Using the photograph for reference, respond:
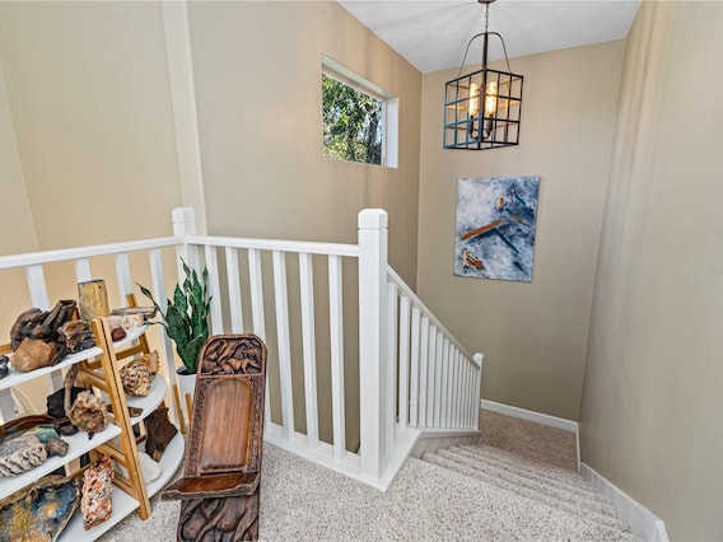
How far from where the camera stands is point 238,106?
6.21ft

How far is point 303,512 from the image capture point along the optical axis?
1358 mm

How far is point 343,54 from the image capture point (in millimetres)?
2632

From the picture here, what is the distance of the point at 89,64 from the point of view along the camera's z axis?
1.90 m

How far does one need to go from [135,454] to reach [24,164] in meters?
2.03

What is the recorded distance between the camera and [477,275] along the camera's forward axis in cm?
410

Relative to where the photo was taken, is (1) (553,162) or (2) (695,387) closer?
(2) (695,387)

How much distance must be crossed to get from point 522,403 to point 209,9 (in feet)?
14.9

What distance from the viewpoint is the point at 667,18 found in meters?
1.86

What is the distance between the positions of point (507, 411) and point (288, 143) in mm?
3862

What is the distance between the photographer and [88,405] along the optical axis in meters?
1.13

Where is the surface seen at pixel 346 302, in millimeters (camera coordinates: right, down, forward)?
(-132, 269, 3054)

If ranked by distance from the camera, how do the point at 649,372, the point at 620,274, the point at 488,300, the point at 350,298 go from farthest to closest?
the point at 488,300 > the point at 350,298 > the point at 620,274 > the point at 649,372

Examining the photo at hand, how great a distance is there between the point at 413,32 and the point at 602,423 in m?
3.34

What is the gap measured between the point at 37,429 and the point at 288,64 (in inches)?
84.6

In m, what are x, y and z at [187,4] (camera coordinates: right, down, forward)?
(-0.80, -1.22, 1.60)

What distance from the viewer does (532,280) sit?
385 cm

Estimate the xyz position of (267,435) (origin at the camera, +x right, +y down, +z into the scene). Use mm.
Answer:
(-481, 842, 1797)

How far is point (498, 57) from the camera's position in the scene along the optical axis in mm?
3579

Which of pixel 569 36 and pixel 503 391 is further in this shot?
pixel 503 391

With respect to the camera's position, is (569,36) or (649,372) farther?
(569,36)

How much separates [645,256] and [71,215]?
3.28m

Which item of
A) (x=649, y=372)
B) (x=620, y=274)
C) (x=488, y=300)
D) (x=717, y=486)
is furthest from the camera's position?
(x=488, y=300)
